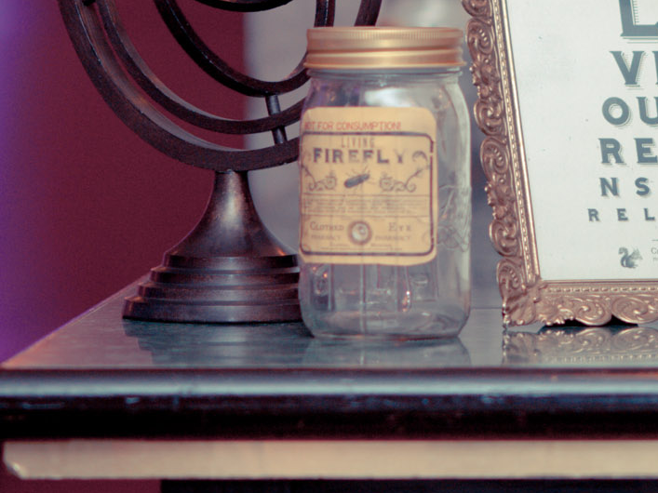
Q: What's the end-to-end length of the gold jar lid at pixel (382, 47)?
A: roughly 8.2 cm
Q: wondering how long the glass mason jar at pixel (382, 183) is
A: roughly 15.9 cm
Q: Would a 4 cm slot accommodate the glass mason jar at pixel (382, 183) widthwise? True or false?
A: false
